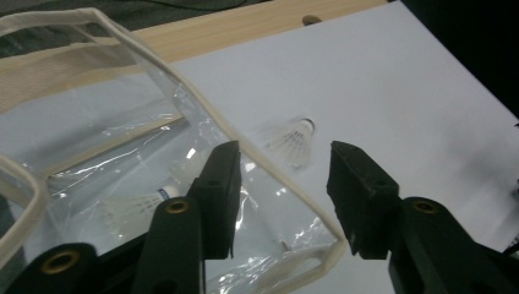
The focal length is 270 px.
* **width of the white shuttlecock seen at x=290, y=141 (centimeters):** 5
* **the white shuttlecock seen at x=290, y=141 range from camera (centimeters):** 40
